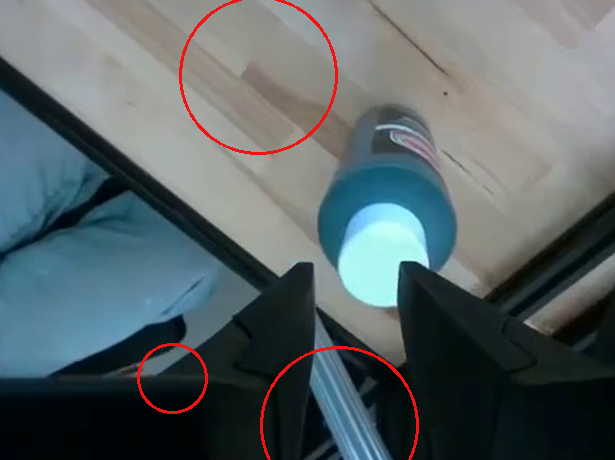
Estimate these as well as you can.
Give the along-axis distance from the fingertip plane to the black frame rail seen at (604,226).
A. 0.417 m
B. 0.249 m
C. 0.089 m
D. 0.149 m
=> D. 0.149 m
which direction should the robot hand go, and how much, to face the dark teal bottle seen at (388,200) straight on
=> 0.011 m to the right, then 0.006 m up
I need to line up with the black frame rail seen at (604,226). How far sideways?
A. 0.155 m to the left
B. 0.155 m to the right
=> B. 0.155 m to the right
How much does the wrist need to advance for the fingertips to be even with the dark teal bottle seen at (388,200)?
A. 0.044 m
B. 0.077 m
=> A. 0.044 m
